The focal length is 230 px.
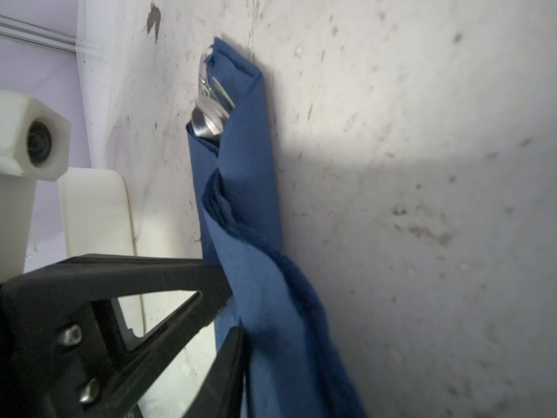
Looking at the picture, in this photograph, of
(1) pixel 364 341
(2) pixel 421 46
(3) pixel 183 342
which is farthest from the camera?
(3) pixel 183 342

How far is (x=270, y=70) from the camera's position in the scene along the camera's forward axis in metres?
0.09

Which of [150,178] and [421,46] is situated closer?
[421,46]

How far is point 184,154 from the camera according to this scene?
15.7cm

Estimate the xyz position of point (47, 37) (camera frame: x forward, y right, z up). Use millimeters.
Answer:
(519, -557, 386)

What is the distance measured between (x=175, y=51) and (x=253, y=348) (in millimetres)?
170

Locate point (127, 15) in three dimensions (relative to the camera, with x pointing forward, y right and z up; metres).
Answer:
(0.216, -0.148, 0.177)

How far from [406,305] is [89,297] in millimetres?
109

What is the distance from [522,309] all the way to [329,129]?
6.0 cm

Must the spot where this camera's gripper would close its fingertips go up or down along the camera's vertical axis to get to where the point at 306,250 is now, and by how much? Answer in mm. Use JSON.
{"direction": "up", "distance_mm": 33}

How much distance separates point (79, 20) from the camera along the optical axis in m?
0.45

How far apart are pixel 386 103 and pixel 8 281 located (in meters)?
0.13

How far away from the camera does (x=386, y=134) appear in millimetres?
65

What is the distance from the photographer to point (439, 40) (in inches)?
2.14

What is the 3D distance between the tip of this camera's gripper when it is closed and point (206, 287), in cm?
3.4

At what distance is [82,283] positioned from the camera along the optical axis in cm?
8.5

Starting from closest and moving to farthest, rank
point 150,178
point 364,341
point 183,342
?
point 364,341 → point 183,342 → point 150,178

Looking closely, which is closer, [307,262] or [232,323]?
[307,262]

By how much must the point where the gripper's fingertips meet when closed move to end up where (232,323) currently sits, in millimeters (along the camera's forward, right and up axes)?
(20, -16, -5)

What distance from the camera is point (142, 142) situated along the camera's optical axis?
0.22 metres

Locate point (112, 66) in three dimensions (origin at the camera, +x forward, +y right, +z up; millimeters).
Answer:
(279, -210, 170)

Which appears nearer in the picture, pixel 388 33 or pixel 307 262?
pixel 388 33

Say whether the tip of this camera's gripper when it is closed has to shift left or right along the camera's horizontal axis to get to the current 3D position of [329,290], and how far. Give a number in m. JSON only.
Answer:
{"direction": "right", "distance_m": 0.025}

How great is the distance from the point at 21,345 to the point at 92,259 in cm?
4.2

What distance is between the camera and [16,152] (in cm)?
8.5

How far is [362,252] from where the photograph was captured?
74 millimetres
